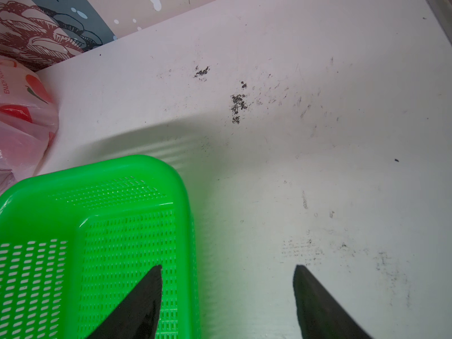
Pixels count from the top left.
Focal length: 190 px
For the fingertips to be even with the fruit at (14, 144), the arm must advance 23.6 cm.
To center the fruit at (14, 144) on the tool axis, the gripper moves 36.2 cm left and 2.2 cm down.
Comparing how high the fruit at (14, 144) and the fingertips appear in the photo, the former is higher.
